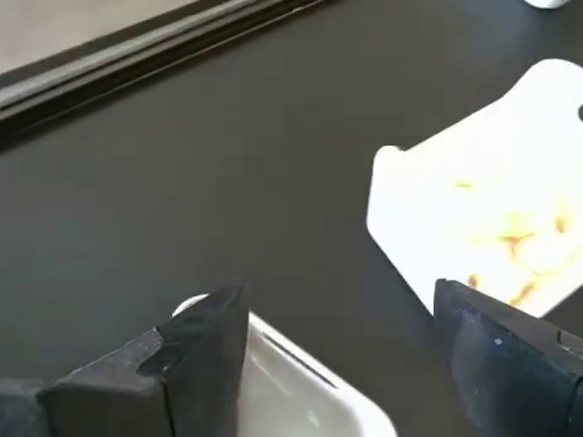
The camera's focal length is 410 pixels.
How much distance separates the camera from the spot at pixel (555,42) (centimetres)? Around 43.3 centimetres
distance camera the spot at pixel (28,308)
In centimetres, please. Around 30.5 centimetres
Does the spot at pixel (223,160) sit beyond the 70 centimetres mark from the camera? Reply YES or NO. NO
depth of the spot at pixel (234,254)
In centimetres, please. Around 32.4 centimetres
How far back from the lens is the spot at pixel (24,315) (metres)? Around 0.302 metres
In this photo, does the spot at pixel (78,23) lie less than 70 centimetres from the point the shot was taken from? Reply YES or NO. NO
